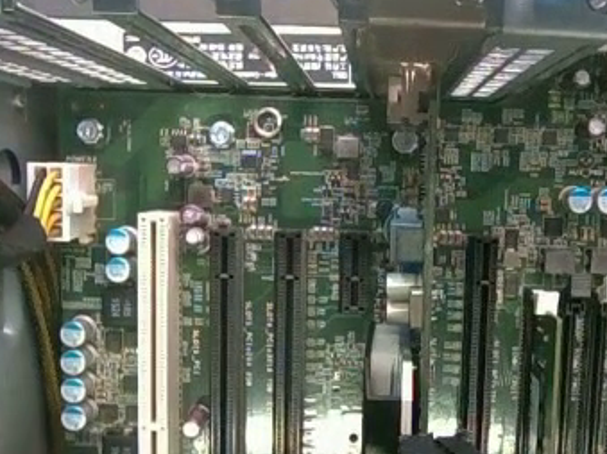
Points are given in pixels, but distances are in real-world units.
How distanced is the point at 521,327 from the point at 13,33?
165mm

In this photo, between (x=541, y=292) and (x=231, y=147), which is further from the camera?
(x=231, y=147)

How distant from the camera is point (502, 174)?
0.222 meters

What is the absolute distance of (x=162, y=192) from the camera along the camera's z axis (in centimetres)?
23.4

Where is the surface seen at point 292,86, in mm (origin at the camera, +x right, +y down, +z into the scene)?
(-3, -43, 219)

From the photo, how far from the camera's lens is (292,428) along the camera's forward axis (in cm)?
23.4

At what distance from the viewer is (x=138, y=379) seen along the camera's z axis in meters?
0.226

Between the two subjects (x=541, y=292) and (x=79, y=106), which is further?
(x=79, y=106)

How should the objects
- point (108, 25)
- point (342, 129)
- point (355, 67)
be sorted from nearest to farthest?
1. point (108, 25)
2. point (355, 67)
3. point (342, 129)

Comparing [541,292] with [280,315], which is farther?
[280,315]

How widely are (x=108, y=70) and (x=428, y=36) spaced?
10.4 cm

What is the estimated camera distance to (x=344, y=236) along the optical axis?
0.227 m

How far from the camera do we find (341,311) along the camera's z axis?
0.755 ft

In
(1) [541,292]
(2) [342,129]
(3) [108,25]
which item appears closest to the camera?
(3) [108,25]

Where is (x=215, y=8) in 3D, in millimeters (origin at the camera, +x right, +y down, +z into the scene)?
(-14, -37, 122)

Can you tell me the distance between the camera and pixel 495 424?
0.744 ft

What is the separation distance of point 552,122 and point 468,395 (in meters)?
0.094

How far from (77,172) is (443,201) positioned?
0.112 meters

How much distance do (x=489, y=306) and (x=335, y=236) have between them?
5.5cm

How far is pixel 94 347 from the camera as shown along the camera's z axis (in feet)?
0.780

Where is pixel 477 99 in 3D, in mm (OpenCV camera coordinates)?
(55, -41, 218)

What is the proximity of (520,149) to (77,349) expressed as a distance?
0.508 feet

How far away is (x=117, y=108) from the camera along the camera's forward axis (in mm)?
234
